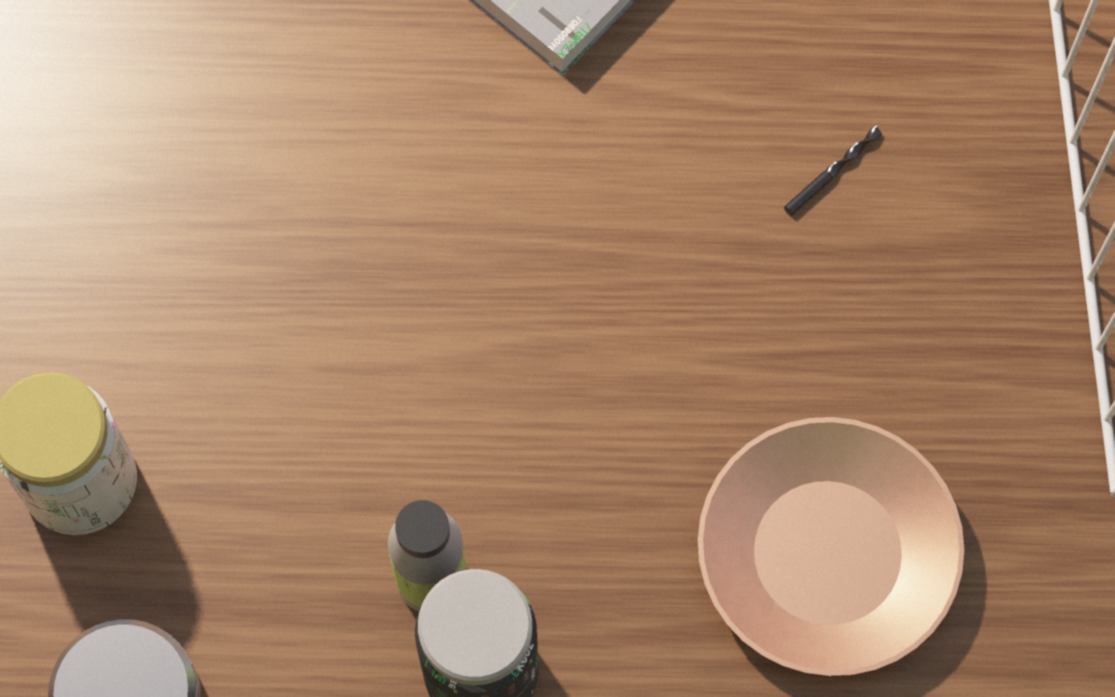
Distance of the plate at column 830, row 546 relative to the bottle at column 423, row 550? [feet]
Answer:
0.9
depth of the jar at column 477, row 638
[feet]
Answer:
5.1
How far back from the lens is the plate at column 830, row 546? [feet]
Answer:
5.6
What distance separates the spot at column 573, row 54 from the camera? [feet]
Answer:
5.9
